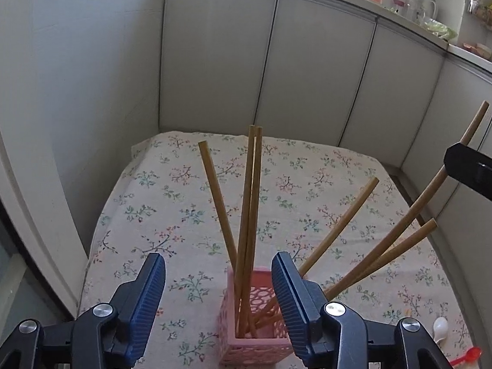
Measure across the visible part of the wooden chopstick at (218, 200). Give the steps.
Real span ≈ 10.9 cm
Edges: (202, 141), (236, 265)
Span in pixels = sqrt((236 - 202)^2 + (265 - 141)^2) = 129 px
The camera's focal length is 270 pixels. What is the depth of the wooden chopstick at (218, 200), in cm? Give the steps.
Depth = focal length * real span / span in pixels = 270 * 10.9 / 129 = 22.8 cm
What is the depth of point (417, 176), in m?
1.024
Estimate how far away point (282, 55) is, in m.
0.894
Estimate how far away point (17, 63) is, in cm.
13.0
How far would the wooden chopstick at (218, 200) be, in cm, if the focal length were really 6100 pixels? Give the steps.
Depth = focal length * real span / span in pixels = 6100 * 10.9 / 129 = 515.4 cm
